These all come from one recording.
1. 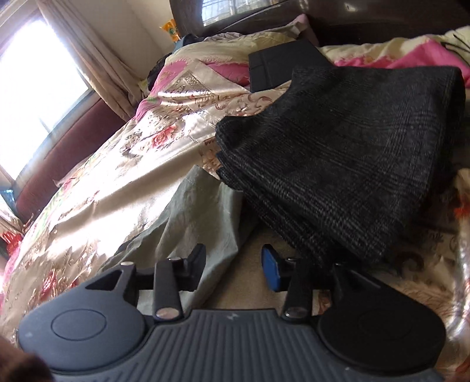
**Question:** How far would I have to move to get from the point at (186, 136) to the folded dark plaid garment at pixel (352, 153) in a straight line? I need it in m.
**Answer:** 0.357

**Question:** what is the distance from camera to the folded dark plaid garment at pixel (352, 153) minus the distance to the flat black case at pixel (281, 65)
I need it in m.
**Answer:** -0.240

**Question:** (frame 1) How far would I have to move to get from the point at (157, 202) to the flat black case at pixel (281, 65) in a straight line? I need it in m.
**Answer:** 0.354

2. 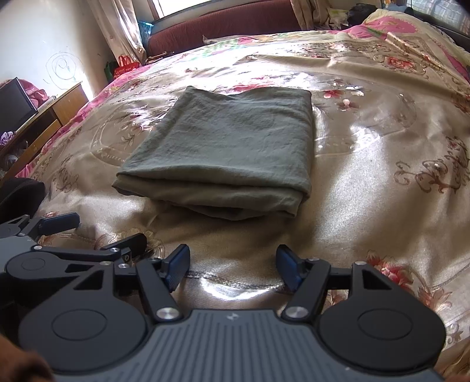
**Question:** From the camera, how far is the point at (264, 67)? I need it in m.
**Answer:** 0.498

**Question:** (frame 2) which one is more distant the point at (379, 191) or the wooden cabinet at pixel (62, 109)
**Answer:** wooden cabinet at pixel (62, 109)

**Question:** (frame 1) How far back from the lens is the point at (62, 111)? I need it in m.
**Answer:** 1.680

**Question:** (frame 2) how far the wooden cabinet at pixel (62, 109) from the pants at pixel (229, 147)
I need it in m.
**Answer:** 1.597

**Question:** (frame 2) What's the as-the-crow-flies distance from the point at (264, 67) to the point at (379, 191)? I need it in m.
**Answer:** 0.472

